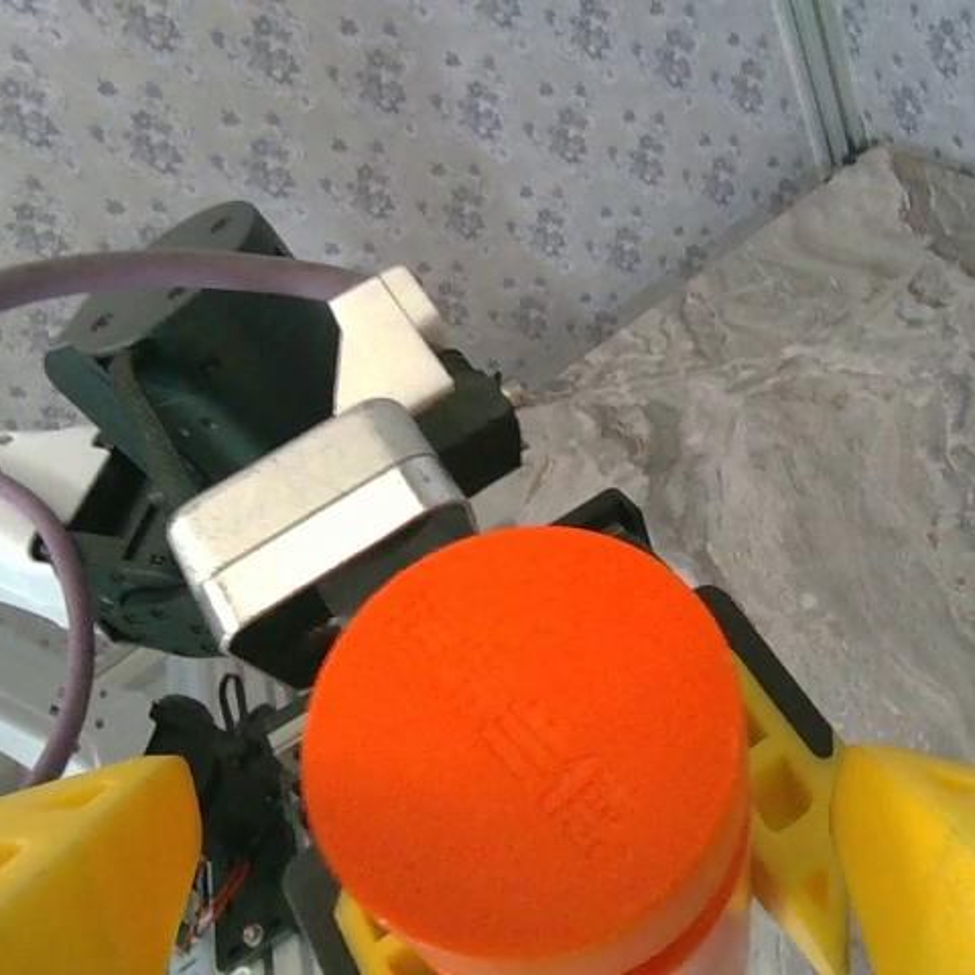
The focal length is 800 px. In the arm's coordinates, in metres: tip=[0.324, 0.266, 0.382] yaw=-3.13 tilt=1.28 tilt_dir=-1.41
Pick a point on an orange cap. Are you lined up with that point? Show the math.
Orange cap: at (525, 754)
Where the gripper would land if lowered straight down: (515, 788)
Error right in the picture: about 0.008 m
Error up in the picture: about -0.004 m
Picture right, in the arm's axes = (cos(yaw), sin(yaw)) = (cos(-3.13), sin(-3.13)) = (-1.000, -0.012)
Picture up, in the arm's axes = (-sin(yaw), cos(yaw)) = (0.012, -1.000)
Move = error right * picture right + error up * picture up = 0.008 * (-1.000, -0.012) + (-0.004) * (0.012, -1.000) = (-0.008, 0.004) m
Goal = tip + move = (0.324, 0.266) + (-0.008, 0.004) = (0.316, 0.270) m
Length of the move = sqrt((-0.008)^2 + 0.004^2) = 0.009 m
Lined up (within 0.02 m)? 0.009 < 0.02, so yes
